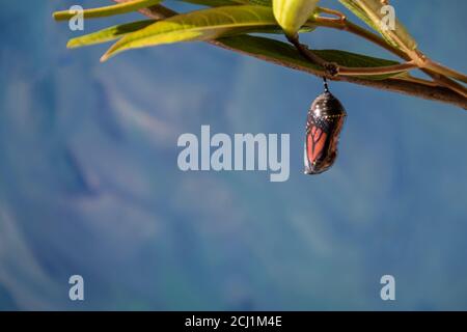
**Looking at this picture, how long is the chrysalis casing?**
3.2 centimeters

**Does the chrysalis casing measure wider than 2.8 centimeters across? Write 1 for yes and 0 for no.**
0

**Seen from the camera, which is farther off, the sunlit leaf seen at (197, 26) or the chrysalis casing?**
The chrysalis casing

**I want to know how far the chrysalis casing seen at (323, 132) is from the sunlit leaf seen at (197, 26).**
9.4 centimeters

